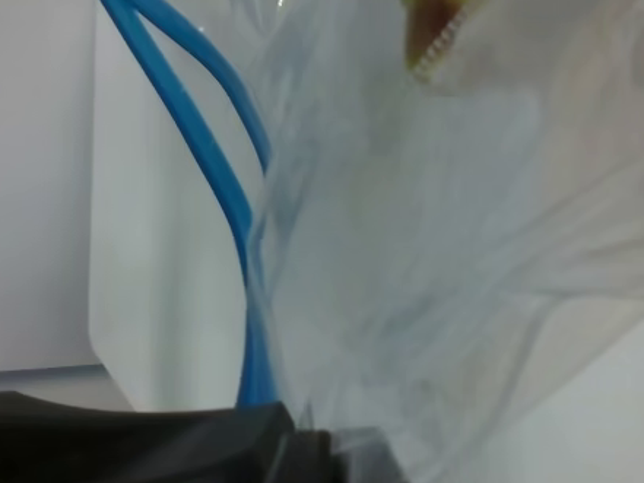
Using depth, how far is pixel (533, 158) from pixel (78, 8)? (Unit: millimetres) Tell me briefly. Around 605 mm, point to point.
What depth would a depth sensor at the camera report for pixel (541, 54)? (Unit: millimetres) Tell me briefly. Maybe 292 mm.
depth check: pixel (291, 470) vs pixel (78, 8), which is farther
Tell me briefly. Pixel (78, 8) lies farther out.
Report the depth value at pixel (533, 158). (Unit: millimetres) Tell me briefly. 294 mm.
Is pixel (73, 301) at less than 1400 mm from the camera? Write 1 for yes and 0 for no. 1
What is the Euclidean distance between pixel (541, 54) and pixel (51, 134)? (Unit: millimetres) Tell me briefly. They're about 624 mm apart.
